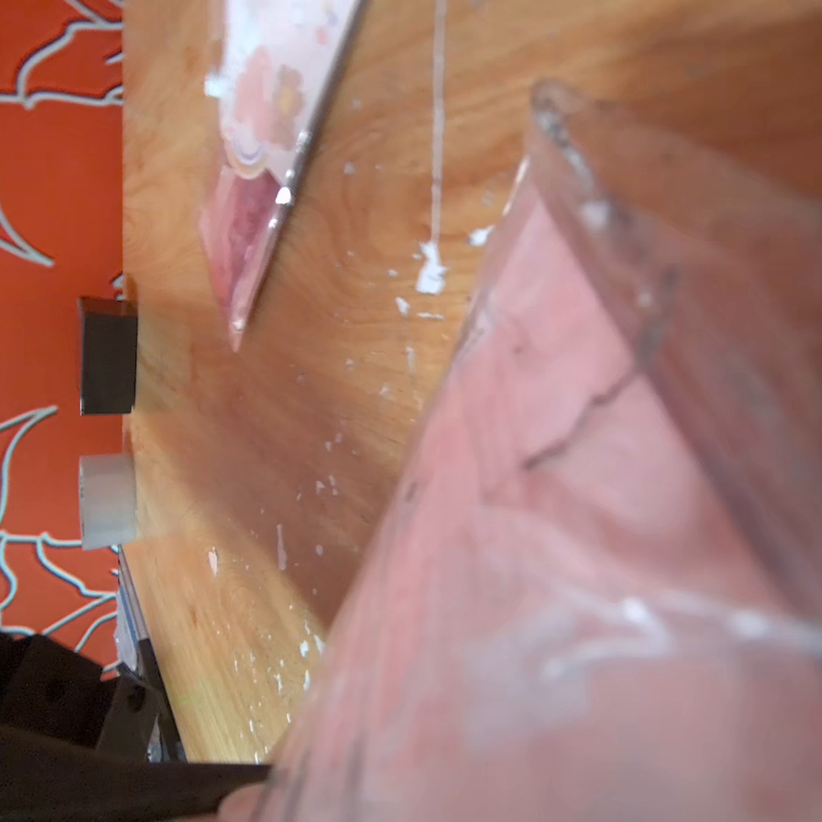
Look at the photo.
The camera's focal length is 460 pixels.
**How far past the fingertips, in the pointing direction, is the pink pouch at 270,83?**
roughly 5.5 inches

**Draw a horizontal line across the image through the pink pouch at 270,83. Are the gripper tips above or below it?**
below

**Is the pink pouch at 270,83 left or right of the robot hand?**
left

